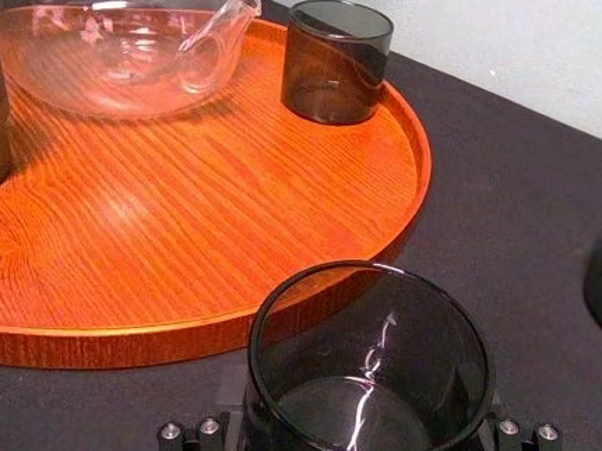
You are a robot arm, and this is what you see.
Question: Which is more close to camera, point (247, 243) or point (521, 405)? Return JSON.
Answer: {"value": "point (521, 405)"}

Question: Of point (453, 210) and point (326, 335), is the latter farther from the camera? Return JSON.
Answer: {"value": false}

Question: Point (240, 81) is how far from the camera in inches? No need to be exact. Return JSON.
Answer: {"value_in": 15}

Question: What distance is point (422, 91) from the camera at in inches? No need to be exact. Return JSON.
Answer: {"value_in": 17}

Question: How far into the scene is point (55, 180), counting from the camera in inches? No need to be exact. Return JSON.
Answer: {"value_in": 11}

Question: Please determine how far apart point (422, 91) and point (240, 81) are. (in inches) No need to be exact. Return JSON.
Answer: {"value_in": 6}

